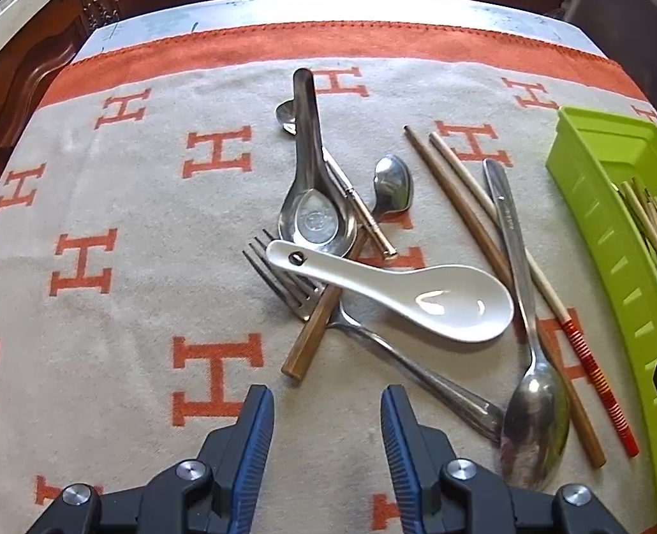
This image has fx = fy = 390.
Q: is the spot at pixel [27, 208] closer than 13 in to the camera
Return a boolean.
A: true
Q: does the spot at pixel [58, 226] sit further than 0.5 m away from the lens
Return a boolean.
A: false
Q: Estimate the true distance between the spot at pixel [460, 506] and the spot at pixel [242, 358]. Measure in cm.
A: The distance is about 13.1 cm.
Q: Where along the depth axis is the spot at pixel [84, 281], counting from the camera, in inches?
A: About 7.8 in.
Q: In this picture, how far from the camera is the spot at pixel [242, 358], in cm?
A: The camera is 17.9 cm from the spot at pixel [242, 358].
